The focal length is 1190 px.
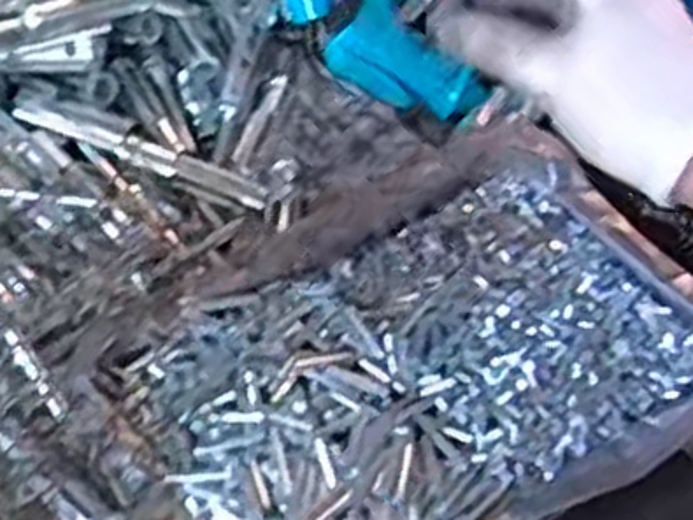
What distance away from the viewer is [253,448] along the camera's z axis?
48.6 cm

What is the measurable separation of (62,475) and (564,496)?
20.4 cm

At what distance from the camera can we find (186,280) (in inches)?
21.87

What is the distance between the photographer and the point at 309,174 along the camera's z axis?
603 millimetres

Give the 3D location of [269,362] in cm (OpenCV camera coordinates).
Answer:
(-3.3, 4.3, 51.0)

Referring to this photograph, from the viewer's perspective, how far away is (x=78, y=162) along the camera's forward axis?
596mm

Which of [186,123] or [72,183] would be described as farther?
[186,123]

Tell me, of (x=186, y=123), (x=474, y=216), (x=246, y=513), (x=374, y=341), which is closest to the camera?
(x=246, y=513)

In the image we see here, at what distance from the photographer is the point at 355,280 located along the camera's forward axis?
0.548 metres

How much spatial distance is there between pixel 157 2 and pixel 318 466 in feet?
1.002

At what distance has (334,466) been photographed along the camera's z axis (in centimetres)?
48.0

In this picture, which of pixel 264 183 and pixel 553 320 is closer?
pixel 553 320

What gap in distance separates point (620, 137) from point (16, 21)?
30.7 cm

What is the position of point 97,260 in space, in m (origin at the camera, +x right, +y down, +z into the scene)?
(-0.114, 0.000, 0.549)

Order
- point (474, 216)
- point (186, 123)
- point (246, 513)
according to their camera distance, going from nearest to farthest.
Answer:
1. point (246, 513)
2. point (474, 216)
3. point (186, 123)

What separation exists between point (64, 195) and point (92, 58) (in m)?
0.103

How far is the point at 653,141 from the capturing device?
46.9 cm

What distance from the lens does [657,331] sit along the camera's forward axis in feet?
1.699

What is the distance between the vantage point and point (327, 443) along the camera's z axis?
0.485 meters

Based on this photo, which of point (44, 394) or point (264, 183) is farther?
point (264, 183)

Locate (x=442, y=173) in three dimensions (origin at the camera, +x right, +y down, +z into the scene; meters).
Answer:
(0.048, -0.043, 0.589)

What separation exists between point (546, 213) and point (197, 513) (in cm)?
21.9
